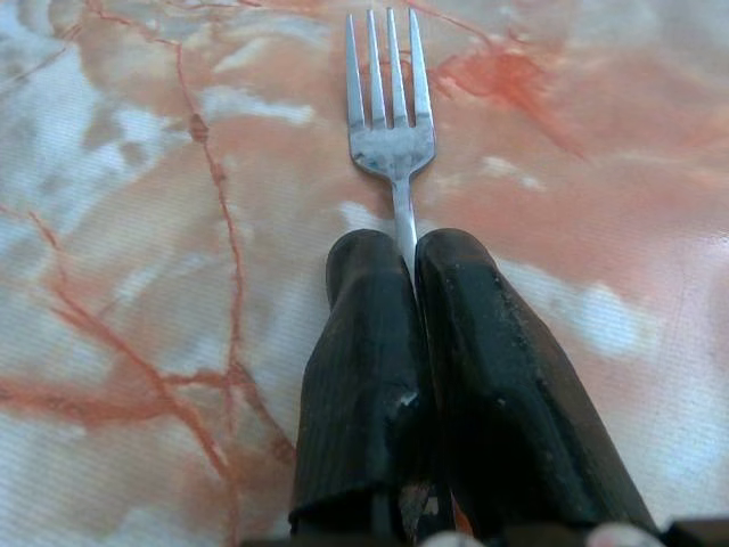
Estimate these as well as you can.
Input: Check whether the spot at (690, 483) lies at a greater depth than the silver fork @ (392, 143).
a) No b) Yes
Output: a
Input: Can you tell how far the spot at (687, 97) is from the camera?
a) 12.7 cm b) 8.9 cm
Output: a
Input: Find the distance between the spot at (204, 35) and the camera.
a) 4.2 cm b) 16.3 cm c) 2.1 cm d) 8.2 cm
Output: b
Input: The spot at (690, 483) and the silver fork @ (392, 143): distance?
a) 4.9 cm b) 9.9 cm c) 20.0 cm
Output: b
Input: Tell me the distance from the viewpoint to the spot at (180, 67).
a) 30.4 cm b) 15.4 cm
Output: b
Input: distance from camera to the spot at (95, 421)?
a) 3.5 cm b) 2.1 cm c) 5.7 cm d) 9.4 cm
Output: d
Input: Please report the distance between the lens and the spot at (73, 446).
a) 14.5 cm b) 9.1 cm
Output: b
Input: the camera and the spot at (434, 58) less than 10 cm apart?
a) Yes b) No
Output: b
